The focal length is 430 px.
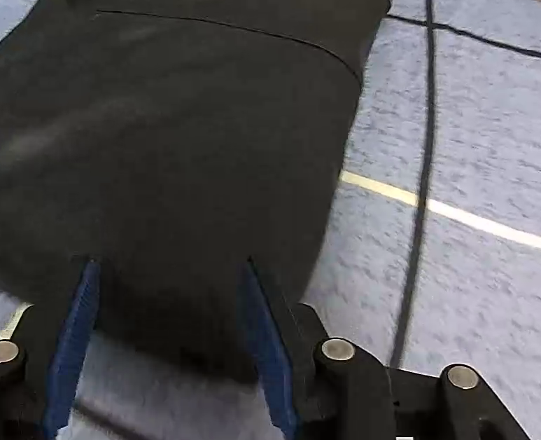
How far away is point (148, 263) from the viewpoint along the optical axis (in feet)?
0.482

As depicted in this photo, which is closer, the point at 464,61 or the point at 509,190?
the point at 509,190

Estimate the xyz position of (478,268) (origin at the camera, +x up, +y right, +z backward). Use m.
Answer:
(-0.027, 0.107, -0.201)

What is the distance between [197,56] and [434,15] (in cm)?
21.4

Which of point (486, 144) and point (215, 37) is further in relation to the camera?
point (486, 144)

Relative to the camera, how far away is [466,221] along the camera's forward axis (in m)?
0.214

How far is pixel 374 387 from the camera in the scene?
74 mm

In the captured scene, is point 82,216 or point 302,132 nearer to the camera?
point 82,216

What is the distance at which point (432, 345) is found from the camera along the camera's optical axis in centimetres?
18.2

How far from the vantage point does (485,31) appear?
0.288 m

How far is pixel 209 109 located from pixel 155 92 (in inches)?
1.04

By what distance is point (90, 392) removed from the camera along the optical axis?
0.533 feet

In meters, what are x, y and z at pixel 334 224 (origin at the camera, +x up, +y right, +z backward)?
(-0.003, 0.032, -0.209)

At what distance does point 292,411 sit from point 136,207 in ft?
0.347

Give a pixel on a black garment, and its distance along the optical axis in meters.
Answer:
[169, 112], 0.174 meters

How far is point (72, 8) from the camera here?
0.209m

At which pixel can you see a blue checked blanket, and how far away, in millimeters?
(519, 147), 239 millimeters

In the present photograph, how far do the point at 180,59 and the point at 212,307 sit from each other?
116 millimetres

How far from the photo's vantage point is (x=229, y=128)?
6.85 inches
